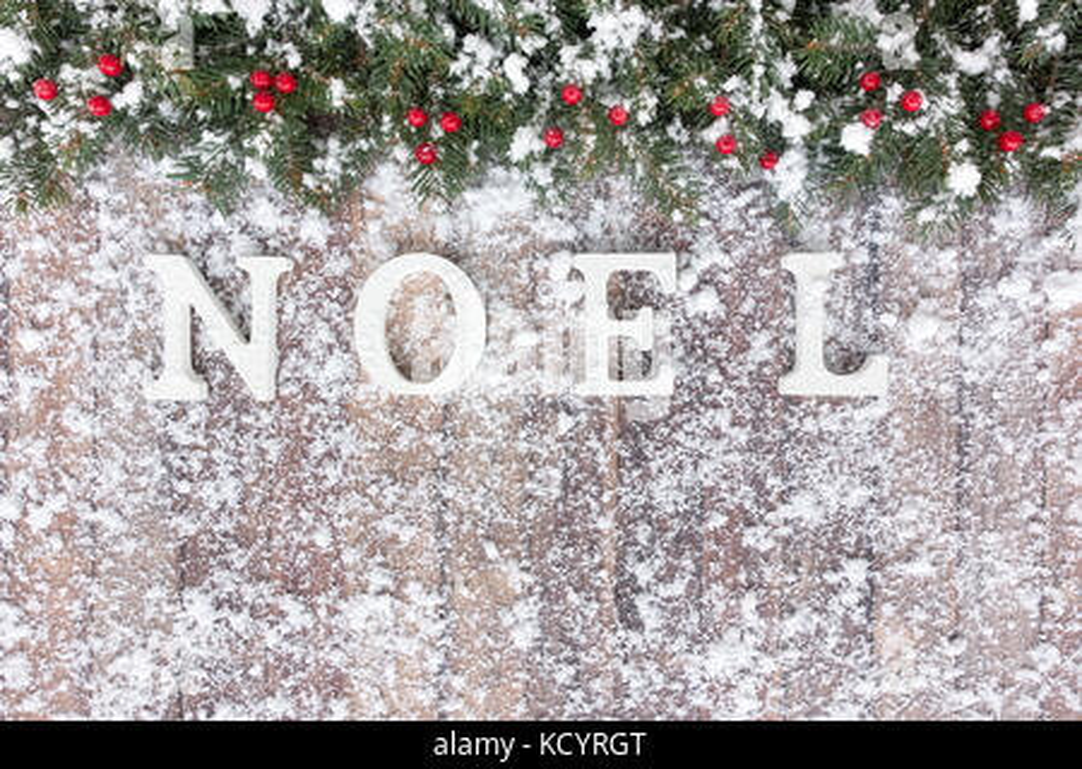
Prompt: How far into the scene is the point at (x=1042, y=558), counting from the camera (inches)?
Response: 18.2 inches

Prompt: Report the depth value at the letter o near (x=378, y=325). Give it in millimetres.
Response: 459 millimetres

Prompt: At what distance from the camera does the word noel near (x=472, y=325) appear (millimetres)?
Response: 460 millimetres

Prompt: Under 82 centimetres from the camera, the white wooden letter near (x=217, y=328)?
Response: yes

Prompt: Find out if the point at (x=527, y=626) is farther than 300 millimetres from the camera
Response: yes

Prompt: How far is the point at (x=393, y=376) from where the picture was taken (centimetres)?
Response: 45.8 centimetres

